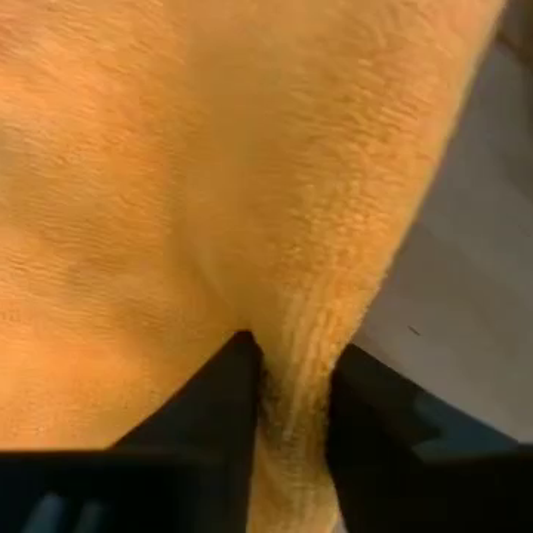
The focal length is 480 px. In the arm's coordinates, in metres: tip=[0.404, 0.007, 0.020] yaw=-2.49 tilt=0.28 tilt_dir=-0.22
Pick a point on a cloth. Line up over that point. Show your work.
Cloth: at (289, 369)
Where the gripper would land: (287, 348)
Gap right in the picture ≈ 0.001 m
Gap up in the picture ≈ 0.002 m
Picture right, in the arm's axes = (cos(yaw), sin(yaw)) = (cos(-2.49), sin(-2.49)) = (-0.795, -0.606)
Picture up, in the arm's axes = (-sin(yaw), cos(yaw)) = (0.606, -0.795)
Move = gap right · picture right + gap up · picture up = 0.001 · (-0.795, -0.606) + 0.002 · (0.606, -0.795) = (0.000, -0.002) m
Goal = tip + move = (0.404, 0.007) + (0.000, -0.002) = (0.404, 0.005) m
Distance to move = √(0.000² + (-0.002)²) = 0.002 m
Lined up before the move (within 0.02 m)? 0.002 < 0.02, so yes
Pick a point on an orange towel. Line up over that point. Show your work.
Orange towel: at (301, 320)
Where the gripper would land: (287, 348)
Gap right in the picture ≈ 0.003 m
Gap up in the picture ≈ 0.010 m
Picture right, in the arm's axes = (cos(yaw), sin(yaw)) = (cos(-2.49), sin(-2.49)) = (-0.795, -0.606)
Picture up, in the arm's axes = (-sin(yaw), cos(yaw)) = (0.606, -0.795)
Move = gap right · picture right + gap up · picture up = 0.003 · (-0.795, -0.606) + 0.010 · (0.606, -0.795) = (0.004, -0.010) m
Goal = tip + move = (0.404, 0.007) + (0.004, -0.010) = (0.408, -0.003) m
Distance to move = √(0.004² + (-0.010)²) = 0.011 m
Lined up before the move (within 0.02 m)? 0.011 < 0.02, so yes
